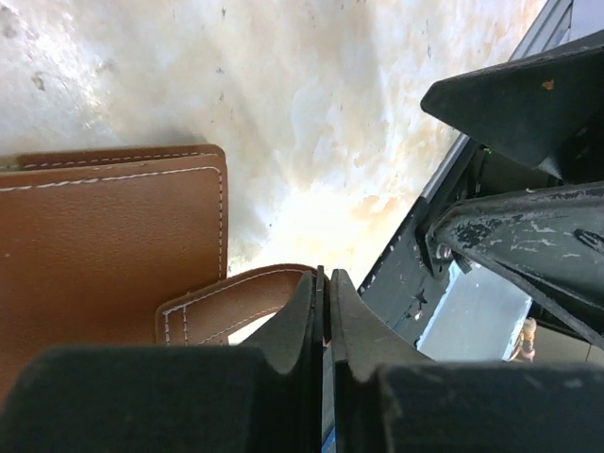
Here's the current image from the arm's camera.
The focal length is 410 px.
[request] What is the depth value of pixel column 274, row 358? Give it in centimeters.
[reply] It's 7.3 cm away.
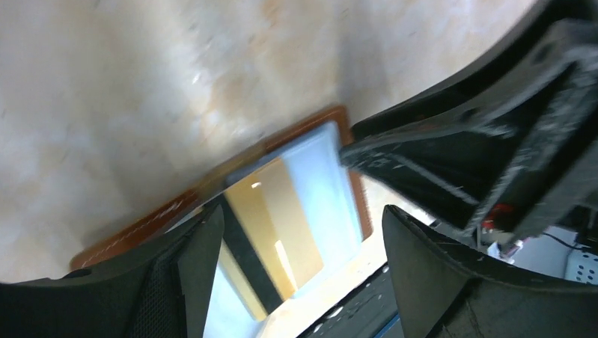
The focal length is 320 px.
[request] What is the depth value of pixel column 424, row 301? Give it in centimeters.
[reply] It's 9.6 cm away.
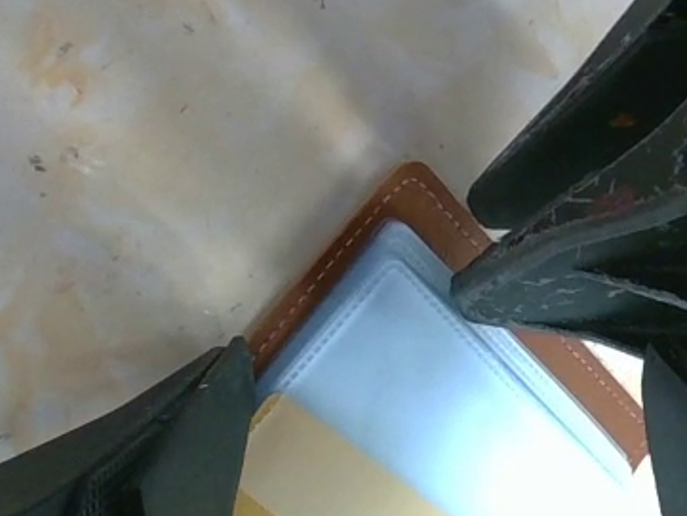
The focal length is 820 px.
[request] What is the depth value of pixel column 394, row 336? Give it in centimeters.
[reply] It's 16.5 cm away.
